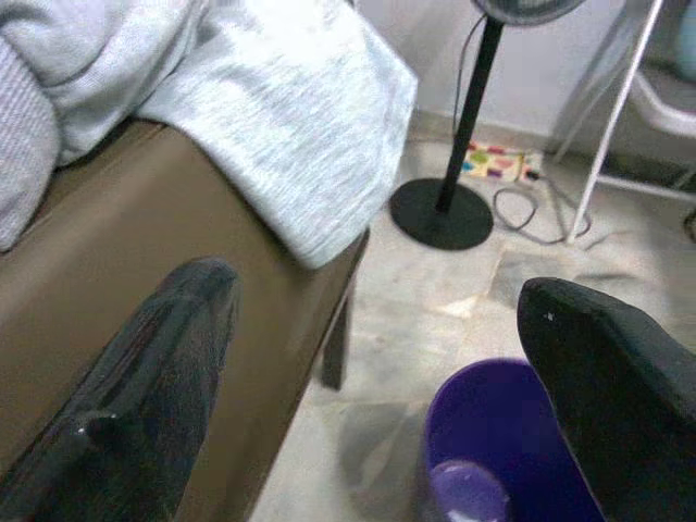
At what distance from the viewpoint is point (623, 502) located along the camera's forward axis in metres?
0.067

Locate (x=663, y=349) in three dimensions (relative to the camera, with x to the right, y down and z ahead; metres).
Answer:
(0.046, 0.013, 0.065)

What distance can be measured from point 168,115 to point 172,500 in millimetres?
169

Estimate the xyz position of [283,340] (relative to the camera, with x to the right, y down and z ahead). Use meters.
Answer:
(-0.043, 0.050, 0.284)

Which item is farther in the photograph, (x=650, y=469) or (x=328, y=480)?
(x=328, y=480)

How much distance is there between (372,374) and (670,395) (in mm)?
866

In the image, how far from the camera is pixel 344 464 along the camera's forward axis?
2.590ft

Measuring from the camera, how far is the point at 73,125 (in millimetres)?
156

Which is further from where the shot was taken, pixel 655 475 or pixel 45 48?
pixel 45 48

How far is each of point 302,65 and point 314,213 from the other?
81 millimetres

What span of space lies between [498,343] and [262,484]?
2.621ft

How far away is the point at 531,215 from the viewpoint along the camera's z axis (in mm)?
1251

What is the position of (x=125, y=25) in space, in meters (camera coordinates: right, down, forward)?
(-0.082, -0.087, 0.159)

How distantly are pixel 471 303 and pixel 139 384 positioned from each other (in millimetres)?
1025

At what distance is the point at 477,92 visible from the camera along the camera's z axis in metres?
0.956

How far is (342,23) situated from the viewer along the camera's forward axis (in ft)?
0.903

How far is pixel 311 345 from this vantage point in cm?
32.2

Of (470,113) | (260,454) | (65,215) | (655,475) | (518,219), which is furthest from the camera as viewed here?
(518,219)

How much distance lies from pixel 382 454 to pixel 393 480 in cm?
4.7

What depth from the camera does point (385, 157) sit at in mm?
296

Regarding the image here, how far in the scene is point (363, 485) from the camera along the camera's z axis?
77.1 centimetres

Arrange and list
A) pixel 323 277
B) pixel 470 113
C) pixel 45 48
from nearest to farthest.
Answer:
pixel 45 48
pixel 323 277
pixel 470 113

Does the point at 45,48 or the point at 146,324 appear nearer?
the point at 146,324
